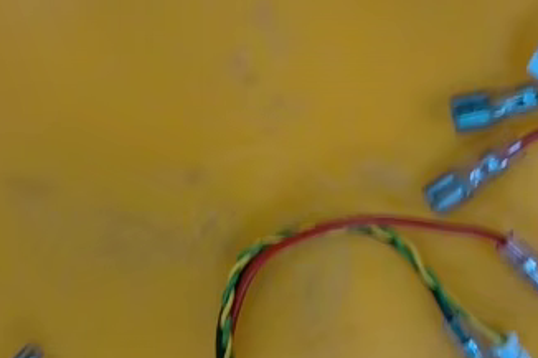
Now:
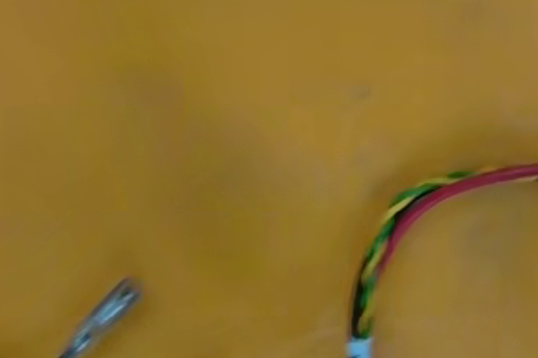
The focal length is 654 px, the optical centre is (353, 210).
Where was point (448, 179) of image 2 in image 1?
[276, 237]
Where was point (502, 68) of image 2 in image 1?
[306, 145]
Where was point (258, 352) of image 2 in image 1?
out of view
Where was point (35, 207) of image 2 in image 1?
out of view
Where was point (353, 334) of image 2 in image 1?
out of view
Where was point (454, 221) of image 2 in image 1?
[290, 271]
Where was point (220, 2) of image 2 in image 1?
[74, 114]
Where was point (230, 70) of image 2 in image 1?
[89, 166]
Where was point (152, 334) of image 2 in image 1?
out of view
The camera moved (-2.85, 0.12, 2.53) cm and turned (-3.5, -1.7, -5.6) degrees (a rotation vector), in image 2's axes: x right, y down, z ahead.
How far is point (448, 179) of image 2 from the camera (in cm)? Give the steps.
Same point in image 1: (276, 237)
Lens distortion: small
Corrected for the turn = (276, 237) rotated by (3.5, 1.7, 5.6) degrees = (295, 190)
Disparity in x = 295 - 448 = -153 px
Pixels from centre = 295 - 353 = -58 px
Depth = (focal length · move right - pixels from centre · move ahead) / disparity = (654 · (-2.85) - (-58) · 2.53) / (-153) = (-1863.9 - (-146.74)) / (-153) = -1717.16 / (-153) = 11.2 cm
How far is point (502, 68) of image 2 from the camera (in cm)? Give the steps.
Same point in image 1: (306, 145)
Lens distortion: small
Corrected for the turn = (306, 145) rotated by (3.5, 1.7, 5.6) degrees = (334, 101)
Disparity in x = 334 - 502 = -168 px
Pixels from centre = 334 - 353 = -19 px
Depth = (focal length · move right - pixels from centre · move ahead) / disparity = (654 · (-2.85) - (-19) · 2.53) / (-168) = (-1863.9 - (-48.07)) / (-168) = -1815.83 / (-168) = 10.8 cm
